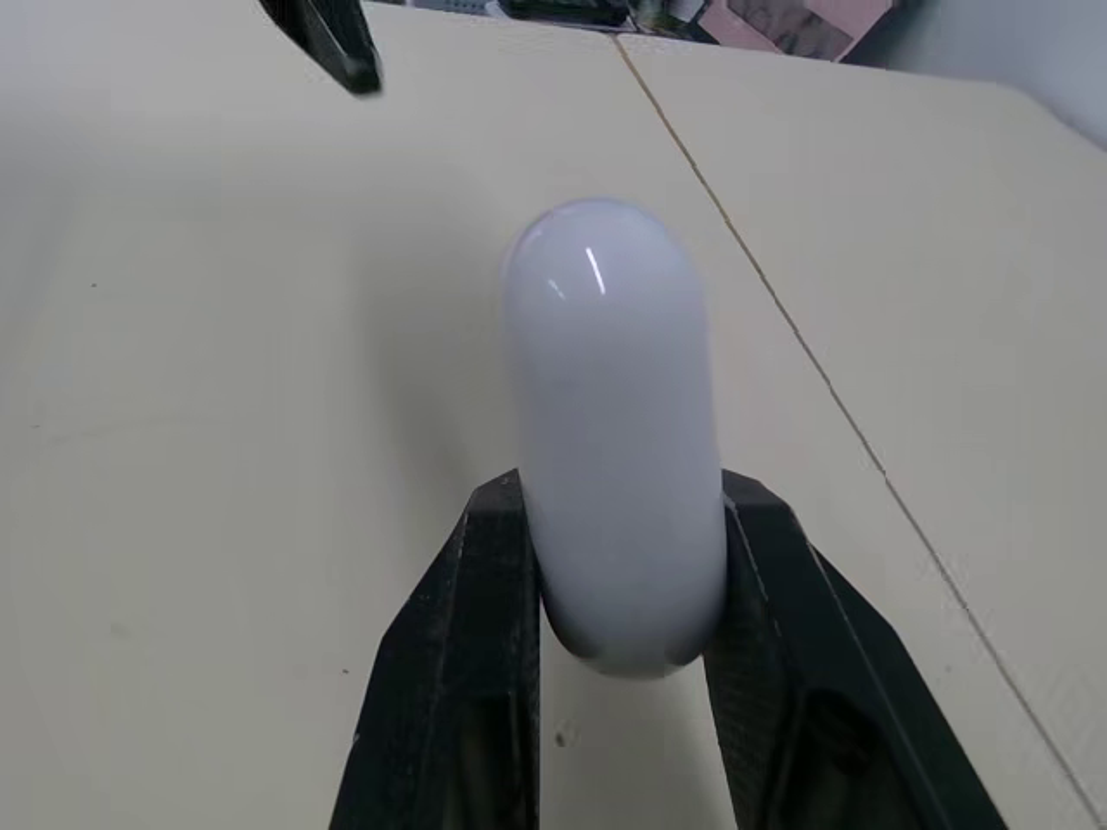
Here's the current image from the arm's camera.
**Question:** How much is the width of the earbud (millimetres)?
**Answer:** 20 mm

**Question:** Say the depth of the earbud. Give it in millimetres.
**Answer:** 65 mm

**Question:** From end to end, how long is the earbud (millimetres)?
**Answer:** 52 mm

